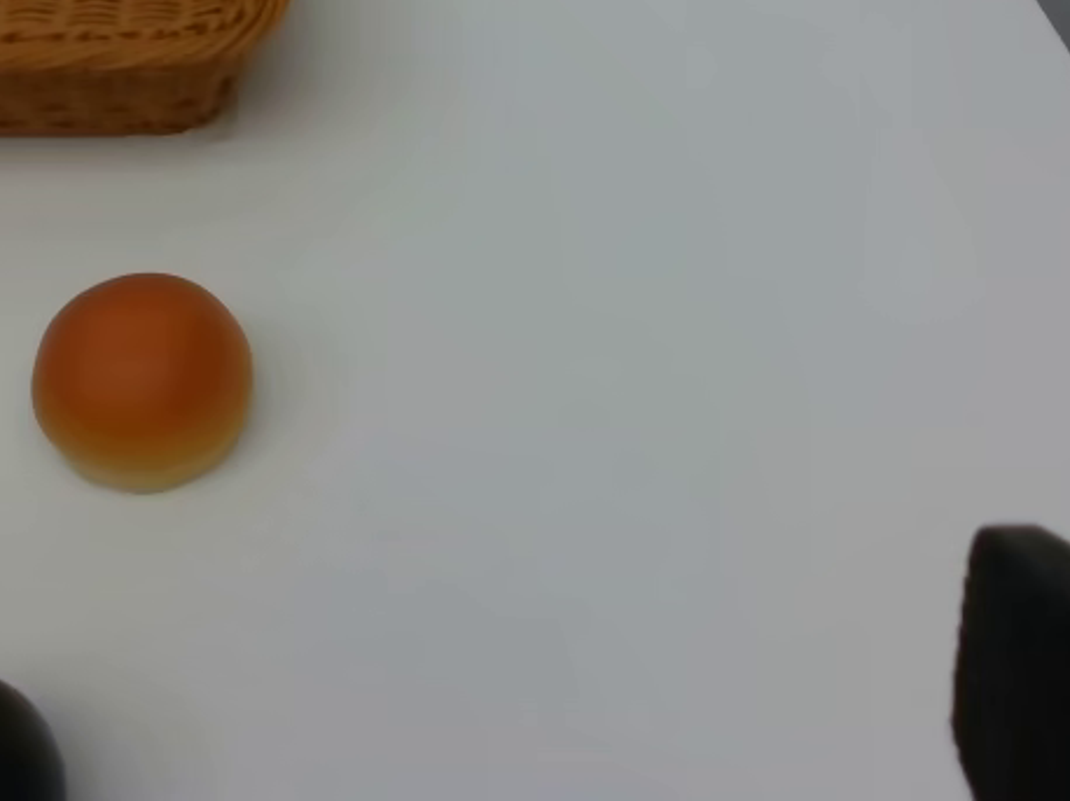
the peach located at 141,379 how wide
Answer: Close to 6.4 cm.
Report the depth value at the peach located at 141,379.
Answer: Depth: 41.2 cm.
